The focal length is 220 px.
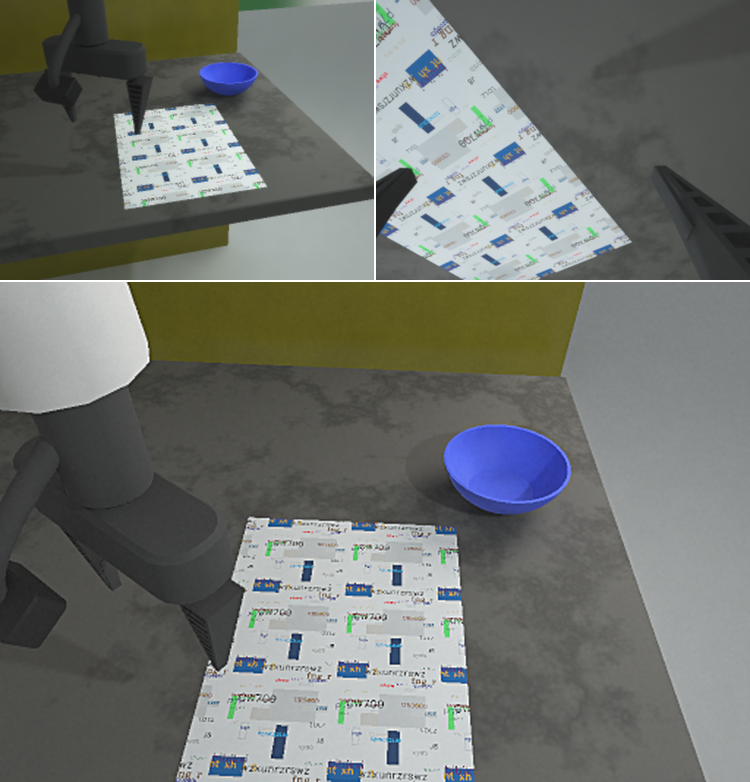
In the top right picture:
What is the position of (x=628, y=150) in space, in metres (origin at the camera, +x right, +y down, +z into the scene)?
(0.055, 0.009, 0.184)

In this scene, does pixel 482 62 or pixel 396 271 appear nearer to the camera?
pixel 482 62

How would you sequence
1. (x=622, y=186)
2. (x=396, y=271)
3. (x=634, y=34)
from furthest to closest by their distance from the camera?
(x=396, y=271) → (x=622, y=186) → (x=634, y=34)

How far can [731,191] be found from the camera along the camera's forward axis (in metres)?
0.213

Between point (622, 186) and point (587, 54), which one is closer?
point (587, 54)

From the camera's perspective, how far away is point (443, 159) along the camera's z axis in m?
0.183

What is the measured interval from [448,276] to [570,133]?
255 mm

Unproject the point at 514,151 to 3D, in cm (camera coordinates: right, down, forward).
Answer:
(-4.0, 0.9, 18.1)

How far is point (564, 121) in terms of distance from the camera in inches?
6.64

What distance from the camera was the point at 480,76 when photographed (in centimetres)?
14.9

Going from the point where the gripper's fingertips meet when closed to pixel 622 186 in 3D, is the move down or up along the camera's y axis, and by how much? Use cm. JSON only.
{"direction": "down", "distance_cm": 2.9}

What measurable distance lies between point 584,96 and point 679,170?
4.46 inches

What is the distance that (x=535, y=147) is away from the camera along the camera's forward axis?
7.08 inches

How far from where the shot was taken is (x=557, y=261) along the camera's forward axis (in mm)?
265

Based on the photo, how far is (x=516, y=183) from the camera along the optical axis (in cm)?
19.9

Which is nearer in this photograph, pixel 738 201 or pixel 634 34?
pixel 634 34

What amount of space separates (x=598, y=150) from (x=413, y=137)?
5.82 inches

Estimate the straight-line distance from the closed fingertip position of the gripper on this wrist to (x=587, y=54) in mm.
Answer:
89

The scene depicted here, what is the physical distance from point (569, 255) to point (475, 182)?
5.70 inches

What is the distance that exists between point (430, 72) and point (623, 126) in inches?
5.63

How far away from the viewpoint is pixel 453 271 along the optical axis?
269 mm

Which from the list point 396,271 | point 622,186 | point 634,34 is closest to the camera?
point 634,34

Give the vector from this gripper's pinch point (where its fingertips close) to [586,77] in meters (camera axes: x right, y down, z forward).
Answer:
(0.029, -0.059, 0.053)

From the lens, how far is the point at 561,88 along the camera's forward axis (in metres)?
0.155

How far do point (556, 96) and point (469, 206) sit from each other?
14.1 cm

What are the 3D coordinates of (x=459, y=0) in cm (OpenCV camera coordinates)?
(-6.0, -8.1, 12.7)

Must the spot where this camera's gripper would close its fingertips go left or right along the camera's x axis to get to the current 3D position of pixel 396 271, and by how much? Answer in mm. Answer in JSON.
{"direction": "left", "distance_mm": 191}
